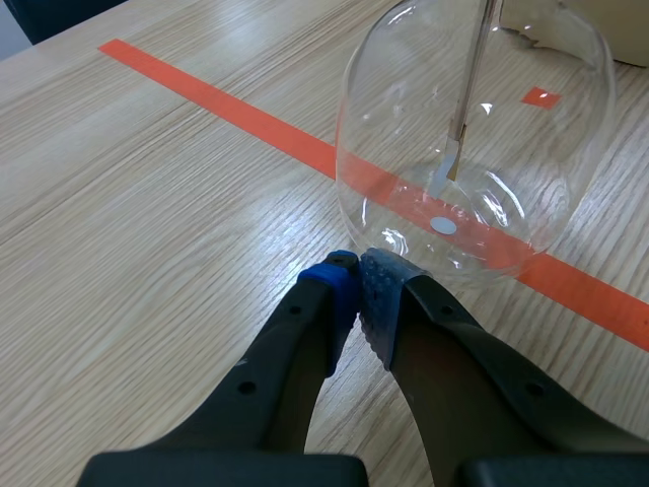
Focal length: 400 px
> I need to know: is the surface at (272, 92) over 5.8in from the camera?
yes
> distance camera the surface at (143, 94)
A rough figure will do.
It's about 28cm away.
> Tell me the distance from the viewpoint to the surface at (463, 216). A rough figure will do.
It's about 19cm away.
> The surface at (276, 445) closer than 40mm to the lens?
no
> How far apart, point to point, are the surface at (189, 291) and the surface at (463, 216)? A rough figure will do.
Close to 13cm.
